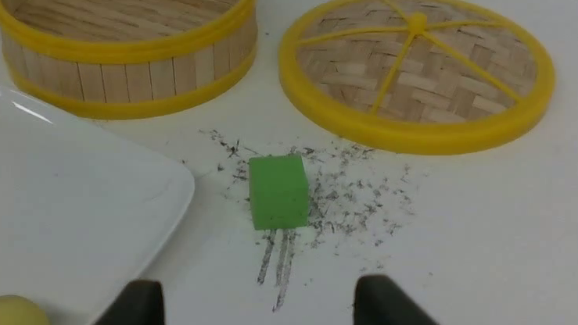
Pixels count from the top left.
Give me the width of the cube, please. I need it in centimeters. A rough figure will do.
roughly 4cm
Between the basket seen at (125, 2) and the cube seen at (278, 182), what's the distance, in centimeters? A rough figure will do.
Around 28cm.
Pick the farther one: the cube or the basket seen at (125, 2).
The basket is the more distant one.
